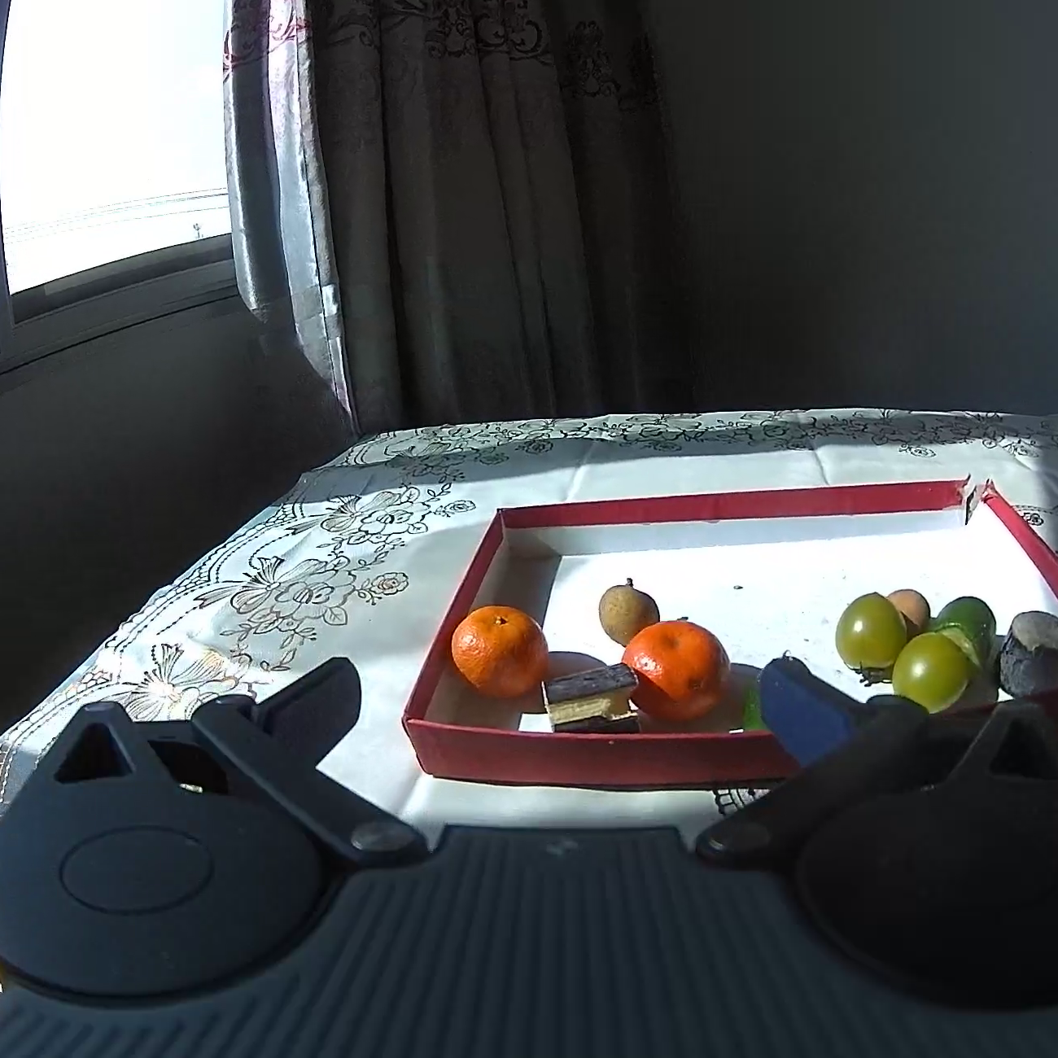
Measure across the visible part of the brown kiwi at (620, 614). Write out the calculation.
True span ≈ 2.6 cm
Edge pixels: (603, 628), (646, 594)
Span in the image = sqrt((646 - 603)^2 + (628 - 594)^2) = 55 px
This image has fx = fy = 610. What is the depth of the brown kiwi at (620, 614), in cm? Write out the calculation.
Depth = focal length * true span / span in the image = 610 * 2.6 / 55 = 28.8 cm
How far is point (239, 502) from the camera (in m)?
0.753
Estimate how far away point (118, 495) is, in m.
0.622
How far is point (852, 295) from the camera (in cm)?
109.0
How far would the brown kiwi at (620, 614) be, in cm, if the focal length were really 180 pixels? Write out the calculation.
Depth = focal length * true span / span in the image = 180 * 2.6 / 55 = 8.5 cm
